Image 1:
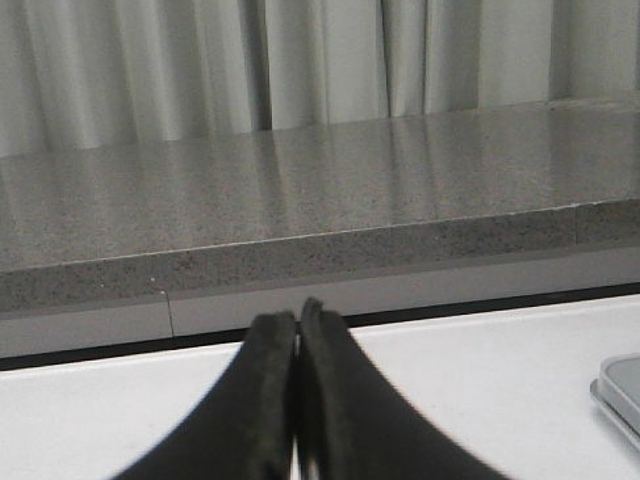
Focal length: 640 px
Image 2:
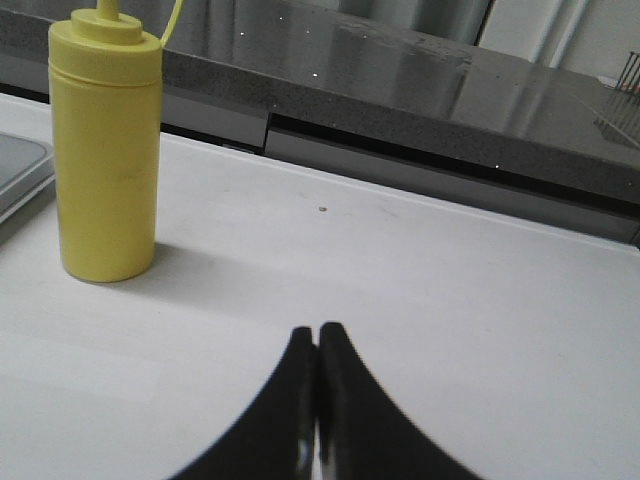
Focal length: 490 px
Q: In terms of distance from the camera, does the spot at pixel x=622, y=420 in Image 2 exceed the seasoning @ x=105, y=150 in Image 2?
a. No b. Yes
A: b. Yes
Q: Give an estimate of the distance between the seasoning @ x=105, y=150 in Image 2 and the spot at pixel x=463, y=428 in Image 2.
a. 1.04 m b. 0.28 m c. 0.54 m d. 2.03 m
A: b. 0.28 m
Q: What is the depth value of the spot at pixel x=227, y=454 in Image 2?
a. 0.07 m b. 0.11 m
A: a. 0.07 m
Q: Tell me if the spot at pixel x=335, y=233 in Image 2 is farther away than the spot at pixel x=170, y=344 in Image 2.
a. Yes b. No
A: a. Yes
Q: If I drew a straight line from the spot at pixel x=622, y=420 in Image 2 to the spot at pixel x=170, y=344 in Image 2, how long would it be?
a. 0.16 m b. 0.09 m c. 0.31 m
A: c. 0.31 m
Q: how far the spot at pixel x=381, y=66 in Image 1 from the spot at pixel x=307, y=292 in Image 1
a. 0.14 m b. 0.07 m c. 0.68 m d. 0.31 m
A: c. 0.68 m
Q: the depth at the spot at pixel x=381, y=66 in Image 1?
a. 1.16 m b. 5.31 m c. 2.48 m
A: a. 1.16 m
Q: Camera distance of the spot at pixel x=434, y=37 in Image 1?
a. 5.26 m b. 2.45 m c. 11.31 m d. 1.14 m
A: d. 1.14 m
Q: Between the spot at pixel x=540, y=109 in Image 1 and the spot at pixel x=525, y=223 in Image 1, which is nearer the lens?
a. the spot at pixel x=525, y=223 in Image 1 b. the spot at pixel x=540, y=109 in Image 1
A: a. the spot at pixel x=525, y=223 in Image 1
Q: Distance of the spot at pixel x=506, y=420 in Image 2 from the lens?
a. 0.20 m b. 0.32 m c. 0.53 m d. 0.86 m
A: b. 0.32 m
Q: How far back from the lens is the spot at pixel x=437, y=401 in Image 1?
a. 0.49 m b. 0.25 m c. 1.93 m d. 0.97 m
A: a. 0.49 m
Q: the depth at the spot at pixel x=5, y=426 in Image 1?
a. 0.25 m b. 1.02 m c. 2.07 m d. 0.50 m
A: d. 0.50 m
